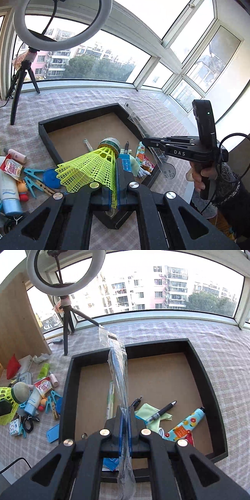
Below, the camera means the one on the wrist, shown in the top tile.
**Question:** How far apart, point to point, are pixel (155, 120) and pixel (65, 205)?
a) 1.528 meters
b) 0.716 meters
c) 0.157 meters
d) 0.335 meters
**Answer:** b

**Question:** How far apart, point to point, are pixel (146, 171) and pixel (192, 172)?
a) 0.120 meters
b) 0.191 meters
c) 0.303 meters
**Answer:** b

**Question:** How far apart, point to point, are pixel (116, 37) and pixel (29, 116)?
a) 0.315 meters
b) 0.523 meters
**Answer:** b

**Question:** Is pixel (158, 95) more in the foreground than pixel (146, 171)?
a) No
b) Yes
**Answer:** a

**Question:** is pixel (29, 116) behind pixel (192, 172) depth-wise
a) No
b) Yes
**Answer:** b

